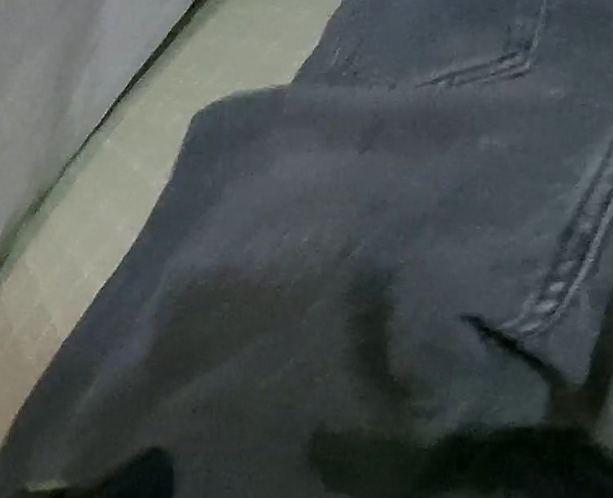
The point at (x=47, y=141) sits 20 in from the camera.
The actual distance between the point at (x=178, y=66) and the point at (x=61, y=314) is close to 10 in.
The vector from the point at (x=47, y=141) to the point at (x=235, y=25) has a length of 8 in.
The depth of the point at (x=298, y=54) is 16 in.
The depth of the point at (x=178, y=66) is 20 in.
